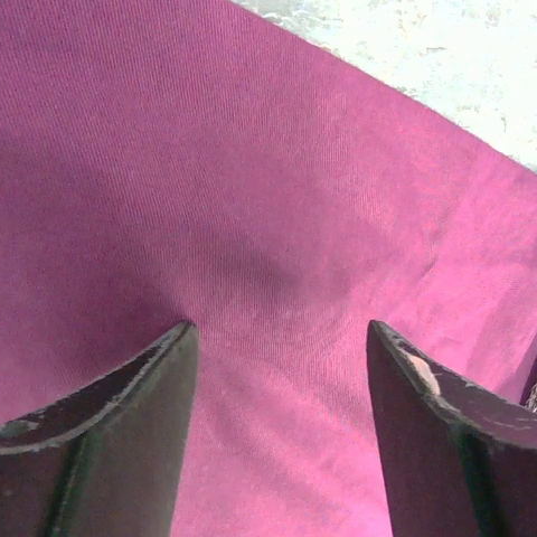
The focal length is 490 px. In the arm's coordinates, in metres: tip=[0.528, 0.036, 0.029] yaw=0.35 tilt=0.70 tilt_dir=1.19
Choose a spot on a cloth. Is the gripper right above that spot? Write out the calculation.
Cloth: at (101, 170)
Going straight down, the gripper lands at: (253, 307)
Error right in the image ≈ -0.042 m
Error up in the image ≈ 0.051 m
Image right, in the arm's axes = (cos(yaw), sin(yaw)) = (cos(0.35), sin(0.35)) = (0.939, 0.343)
Image up, in the arm's axes = (-sin(yaw), cos(yaw)) = (-0.343, 0.939)
Move = error right × image right + error up × image up = -0.042 × (0.939, 0.343) + 0.051 × (-0.343, 0.939) = (-0.057, 0.033) m
Goal = tip + move = (0.528, 0.036) + (-0.057, 0.033) = (0.471, 0.069) m
Distance to move = √((-0.057)² + 0.033²) = 0.066 m
Lined up (within 0.02 m)? 0.066 ≥ 0.02, so no
